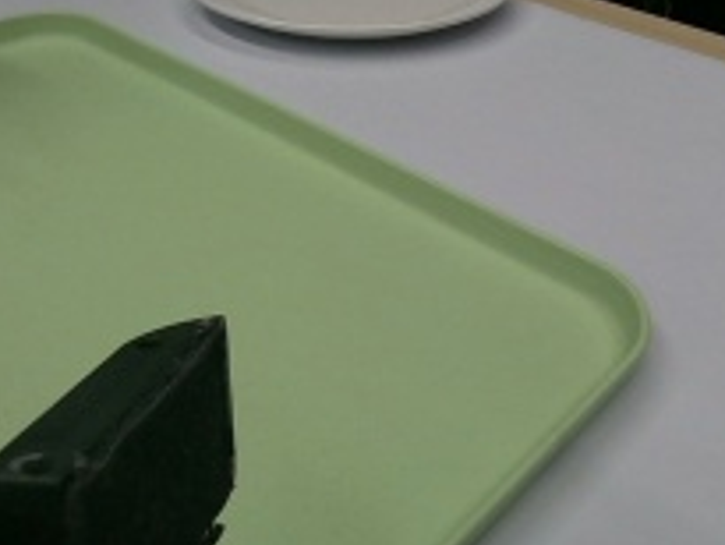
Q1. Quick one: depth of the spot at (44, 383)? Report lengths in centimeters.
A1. Roughly 23.8cm from the viewpoint.

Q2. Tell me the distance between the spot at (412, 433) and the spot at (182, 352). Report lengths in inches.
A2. Roughly 5.5in in a straight line.

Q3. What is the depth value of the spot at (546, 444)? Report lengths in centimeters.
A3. Depth: 19.6cm.

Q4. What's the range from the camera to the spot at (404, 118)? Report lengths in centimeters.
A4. The spot at (404, 118) sits about 37.2cm away.

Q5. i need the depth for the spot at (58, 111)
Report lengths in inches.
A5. Depth: 14.6in.

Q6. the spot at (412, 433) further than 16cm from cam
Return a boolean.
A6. true

